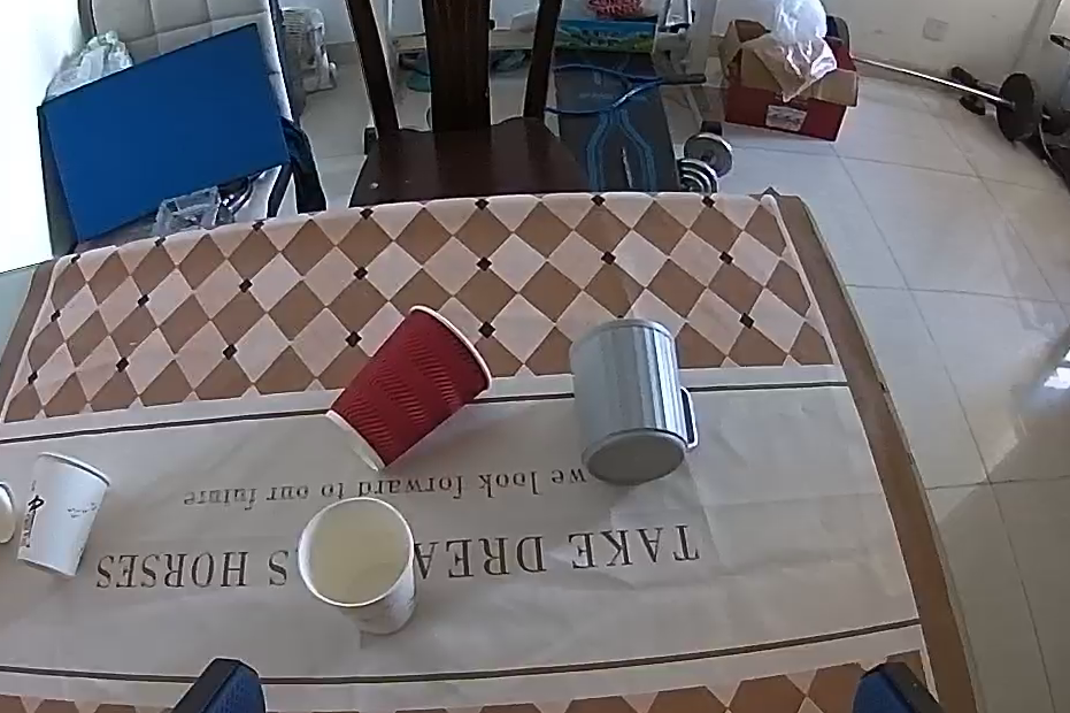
What is the maximum extent of the red ribbed paper cup at column 424, row 370? Answer in cm. 11.5 cm.
Could you tell me the width of the grey metal mug at column 634, row 412? Answer in cm. 8.5 cm.
How long is the grey metal mug at column 634, row 412 from one end to the other? Answer in cm. 12.7 cm.
How far is the red ribbed paper cup at column 424, row 370 from me, looking through this camera? Answer in cm. 53.2 cm.
To grasp the red ribbed paper cup at column 424, row 370, what opening width is needed? Answer in cm. 7.5 cm.
Roughly how far is the white paper cup at column 354, row 562 from the red ribbed paper cup at column 424, row 370 in the actual scene? Answer in cm. 16.0 cm.
